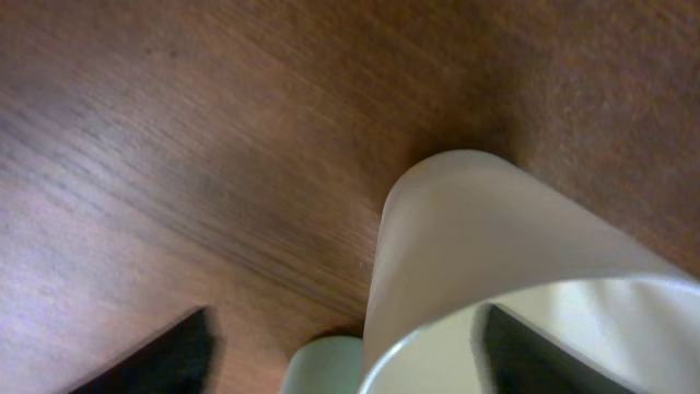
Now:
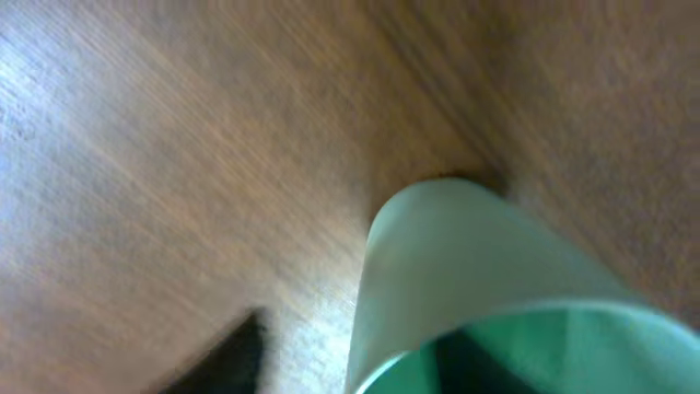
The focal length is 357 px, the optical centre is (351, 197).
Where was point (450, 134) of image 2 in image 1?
[314, 306]
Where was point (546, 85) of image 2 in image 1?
[368, 264]
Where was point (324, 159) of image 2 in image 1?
[236, 336]
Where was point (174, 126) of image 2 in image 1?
[134, 337]
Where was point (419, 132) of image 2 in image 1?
[292, 309]
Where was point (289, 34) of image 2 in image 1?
[177, 277]
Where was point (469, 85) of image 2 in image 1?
[311, 277]
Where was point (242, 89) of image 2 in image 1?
[164, 310]
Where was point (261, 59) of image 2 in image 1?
[168, 293]
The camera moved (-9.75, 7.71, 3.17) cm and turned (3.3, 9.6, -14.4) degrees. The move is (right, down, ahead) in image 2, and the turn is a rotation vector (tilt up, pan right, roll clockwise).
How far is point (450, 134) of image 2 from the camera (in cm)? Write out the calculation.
In image 1: (314, 306)
Lens distortion: small
With the camera's turn undone = (314, 306) rotated by (-3.3, -9.6, 14.4) degrees = (221, 312)
Parallax in x = 221 − 450 = -229 px
Pixels from centre = 221 − 351 = -130 px
Depth = (focal length × move right − pixels from centre × move ahead) ÷ parallax = (357 × (-9.75) − (-130) × 3.17) ÷ (-229) = (-3480.75 − (-412.1)) ÷ (-229) = -3068.65 ÷ (-229) = 13.4 cm
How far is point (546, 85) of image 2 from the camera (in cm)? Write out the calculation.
In image 1: (368, 264)
Lens distortion: small
With the camera's turn undone = (368, 264) rotated by (-3.3, -9.6, 14.4) degrees = (288, 281)
Parallax in x = 288 − 546 = -258 px
Pixels from centre = 288 − 351 = -63 px
Depth = (focal length × move right − pixels from centre × move ahead) ÷ parallax = (357 × (-9.75) − (-63) × 3.17) ÷ (-258) = (-3480.75 − (-199.71)) ÷ (-258) = -3281.04 ÷ (-258) = 12.7 cm
